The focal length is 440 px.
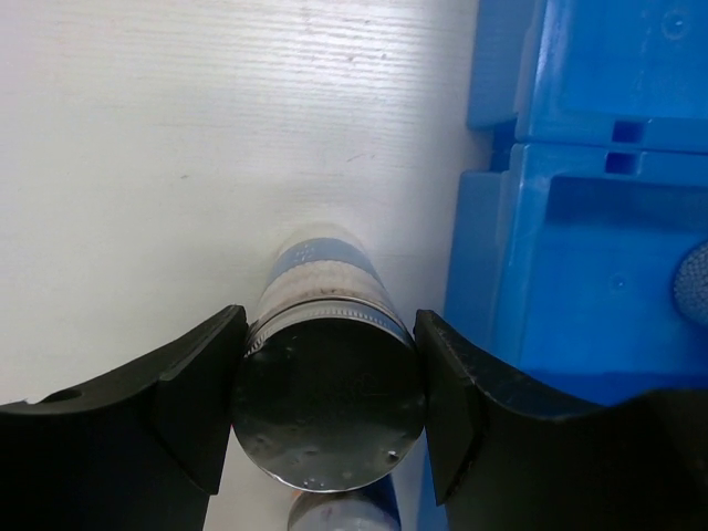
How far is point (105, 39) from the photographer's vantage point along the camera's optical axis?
23.5 centimetres

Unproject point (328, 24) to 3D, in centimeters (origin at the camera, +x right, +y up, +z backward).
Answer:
(-1.0, 13.5, -23.7)

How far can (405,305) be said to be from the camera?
0.913ft

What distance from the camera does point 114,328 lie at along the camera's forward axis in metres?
0.275

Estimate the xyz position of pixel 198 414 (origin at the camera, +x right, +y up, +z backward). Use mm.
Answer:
(-35, -35, -104)

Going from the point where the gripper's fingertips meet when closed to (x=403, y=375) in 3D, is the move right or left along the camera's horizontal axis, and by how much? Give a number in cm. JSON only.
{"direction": "right", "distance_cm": 2.1}

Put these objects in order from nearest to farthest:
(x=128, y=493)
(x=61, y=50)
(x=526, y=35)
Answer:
(x=128, y=493) → (x=526, y=35) → (x=61, y=50)

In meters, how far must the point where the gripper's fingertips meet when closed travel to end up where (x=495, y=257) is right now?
0.083

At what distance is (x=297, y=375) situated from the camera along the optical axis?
0.385ft

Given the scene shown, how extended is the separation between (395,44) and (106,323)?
0.797 feet

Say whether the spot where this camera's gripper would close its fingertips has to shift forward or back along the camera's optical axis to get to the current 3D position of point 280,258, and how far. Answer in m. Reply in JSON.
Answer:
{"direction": "forward", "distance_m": 0.088}

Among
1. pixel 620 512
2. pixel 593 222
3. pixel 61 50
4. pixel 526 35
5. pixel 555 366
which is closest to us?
pixel 620 512

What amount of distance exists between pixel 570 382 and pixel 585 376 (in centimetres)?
1.4

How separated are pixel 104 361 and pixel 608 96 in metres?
0.351

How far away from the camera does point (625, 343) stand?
28.8cm

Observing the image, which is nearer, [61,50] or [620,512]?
[620,512]

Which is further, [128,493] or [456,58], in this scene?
[456,58]

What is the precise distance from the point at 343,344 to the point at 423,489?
0.244 m

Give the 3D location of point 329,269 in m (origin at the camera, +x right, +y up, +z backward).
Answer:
(-0.006, 0.000, -0.158)

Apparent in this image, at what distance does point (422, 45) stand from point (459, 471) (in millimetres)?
226

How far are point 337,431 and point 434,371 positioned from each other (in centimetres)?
3.2

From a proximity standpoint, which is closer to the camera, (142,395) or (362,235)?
(142,395)

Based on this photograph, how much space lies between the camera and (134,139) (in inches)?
9.77

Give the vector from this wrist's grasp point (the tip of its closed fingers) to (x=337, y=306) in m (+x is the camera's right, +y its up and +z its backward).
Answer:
(0.003, 0.006, 0.027)

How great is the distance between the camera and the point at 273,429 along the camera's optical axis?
0.397 ft

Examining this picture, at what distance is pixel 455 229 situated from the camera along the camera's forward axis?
265 millimetres

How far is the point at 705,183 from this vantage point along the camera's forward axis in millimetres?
155
